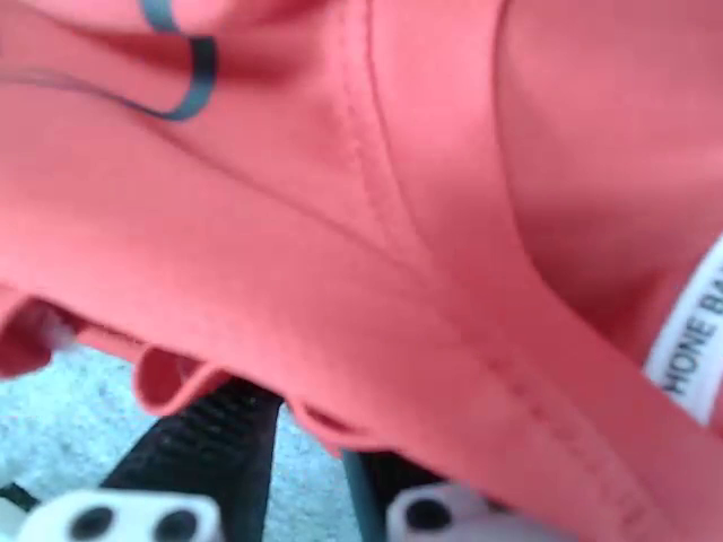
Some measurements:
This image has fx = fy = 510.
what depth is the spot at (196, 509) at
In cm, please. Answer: 7.2 cm
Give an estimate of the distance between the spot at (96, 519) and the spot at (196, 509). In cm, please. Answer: 1.4 cm
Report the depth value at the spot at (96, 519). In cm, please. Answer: 7.2 cm
